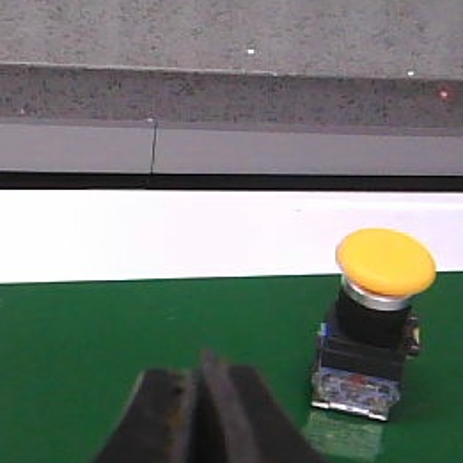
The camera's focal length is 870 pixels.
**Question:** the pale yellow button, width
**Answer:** 3.6 cm

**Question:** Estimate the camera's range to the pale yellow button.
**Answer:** 32.6 cm

